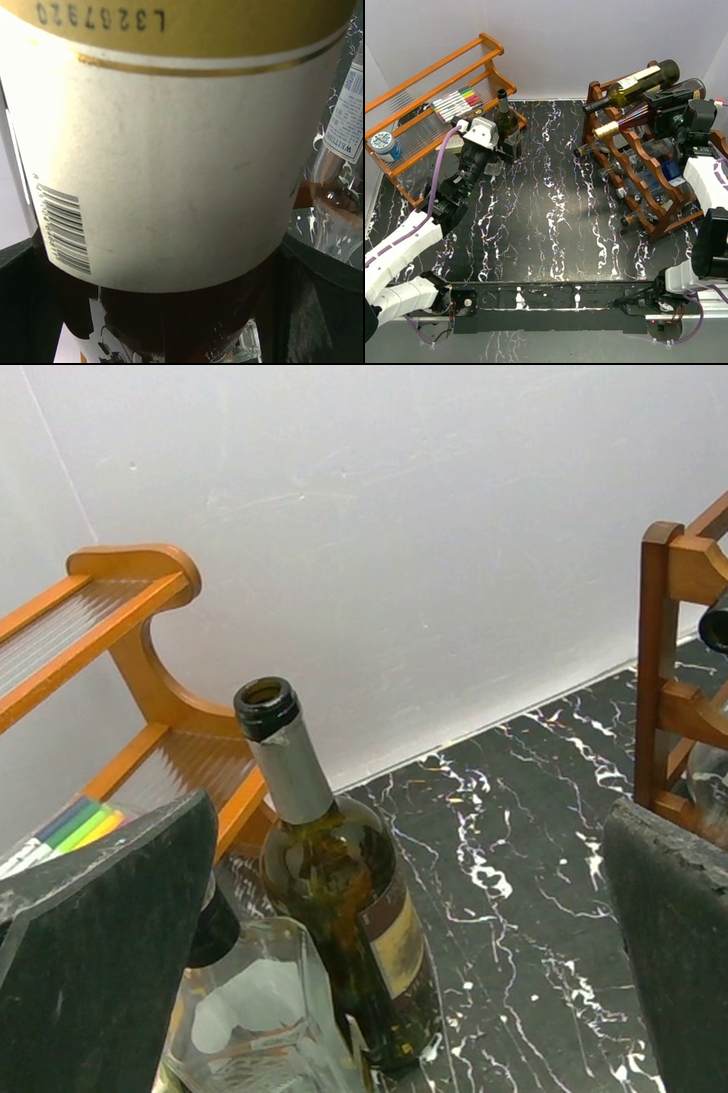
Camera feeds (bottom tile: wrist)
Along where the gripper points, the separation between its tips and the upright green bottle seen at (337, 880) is 7.5 cm.
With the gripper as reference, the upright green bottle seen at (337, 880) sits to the left.
